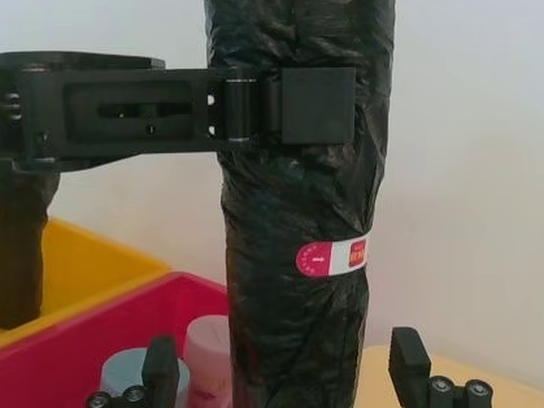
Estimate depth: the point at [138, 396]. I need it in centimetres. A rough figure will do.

14 centimetres

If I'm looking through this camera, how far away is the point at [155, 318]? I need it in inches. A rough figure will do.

17 inches

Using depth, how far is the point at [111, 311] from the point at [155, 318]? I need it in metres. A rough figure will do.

0.06 metres

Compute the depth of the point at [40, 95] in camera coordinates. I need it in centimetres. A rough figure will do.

11 centimetres

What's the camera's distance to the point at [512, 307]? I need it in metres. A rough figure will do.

0.41 metres

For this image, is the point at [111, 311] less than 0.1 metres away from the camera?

no

